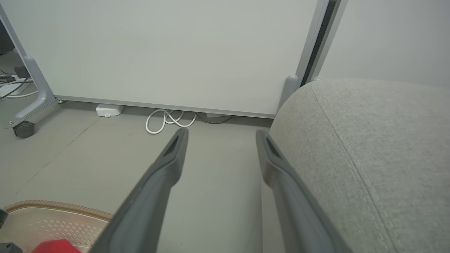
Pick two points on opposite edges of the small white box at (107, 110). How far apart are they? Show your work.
Physical size ≈ 9.8 cm
Edge pixels: (96, 110), (120, 111)
Size in pixels = √((120 - 96)² + (111 - 110)²) = 24 px
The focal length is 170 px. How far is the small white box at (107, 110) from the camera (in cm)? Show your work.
Distance = focal length · physical size / size in pixels = 170 · 9.8 / 24 = 69.4 cm
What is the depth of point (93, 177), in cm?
49.8
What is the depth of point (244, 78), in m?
0.582
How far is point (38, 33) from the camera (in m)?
0.537
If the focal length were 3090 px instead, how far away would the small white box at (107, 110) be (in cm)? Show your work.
Distance = focal length · physical size / size in pixels = 3090 · 9.8 / 24 = 1261.8 cm
